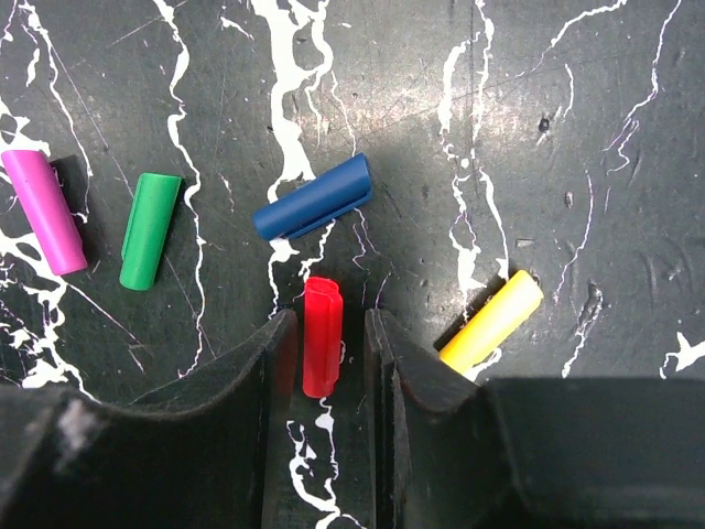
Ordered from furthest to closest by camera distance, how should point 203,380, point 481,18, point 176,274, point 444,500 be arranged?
point 176,274, point 481,18, point 203,380, point 444,500

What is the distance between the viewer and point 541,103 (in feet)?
0.45

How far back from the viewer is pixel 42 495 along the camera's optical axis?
2.9 centimetres

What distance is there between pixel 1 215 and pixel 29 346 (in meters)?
0.05

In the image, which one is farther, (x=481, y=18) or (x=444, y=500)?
(x=481, y=18)

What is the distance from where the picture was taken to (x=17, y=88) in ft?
0.47

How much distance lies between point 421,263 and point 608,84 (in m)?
0.08

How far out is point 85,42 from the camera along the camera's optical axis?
0.14 meters

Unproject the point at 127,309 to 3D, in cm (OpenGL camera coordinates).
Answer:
(-8.4, -1.5, -16.0)

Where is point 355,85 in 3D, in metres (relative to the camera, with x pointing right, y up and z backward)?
(0.001, 0.059, -0.139)

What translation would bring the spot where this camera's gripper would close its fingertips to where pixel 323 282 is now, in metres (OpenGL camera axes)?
(-0.002, 0.012, -0.001)

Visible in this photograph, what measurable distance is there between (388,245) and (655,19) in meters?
0.11

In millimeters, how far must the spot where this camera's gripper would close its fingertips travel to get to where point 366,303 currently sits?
15

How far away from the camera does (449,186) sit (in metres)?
0.14

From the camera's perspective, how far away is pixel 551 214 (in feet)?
0.48

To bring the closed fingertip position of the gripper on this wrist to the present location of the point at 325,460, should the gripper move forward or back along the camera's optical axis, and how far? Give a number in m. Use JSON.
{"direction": "forward", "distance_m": 0.021}

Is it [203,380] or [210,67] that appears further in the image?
[210,67]

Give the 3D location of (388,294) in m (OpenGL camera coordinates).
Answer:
(0.012, -0.009, -0.154)

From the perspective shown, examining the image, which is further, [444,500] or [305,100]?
[305,100]

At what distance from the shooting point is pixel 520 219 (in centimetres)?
14.6

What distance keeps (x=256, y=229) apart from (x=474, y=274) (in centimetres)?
7.8

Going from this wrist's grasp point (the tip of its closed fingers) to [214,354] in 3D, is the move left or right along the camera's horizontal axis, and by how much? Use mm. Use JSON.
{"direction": "left", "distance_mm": 44}

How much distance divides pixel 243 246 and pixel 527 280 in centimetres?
9.6

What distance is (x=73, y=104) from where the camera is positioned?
0.14m

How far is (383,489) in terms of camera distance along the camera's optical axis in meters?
0.08

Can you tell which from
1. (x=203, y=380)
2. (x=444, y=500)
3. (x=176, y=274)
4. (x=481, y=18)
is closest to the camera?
(x=444, y=500)
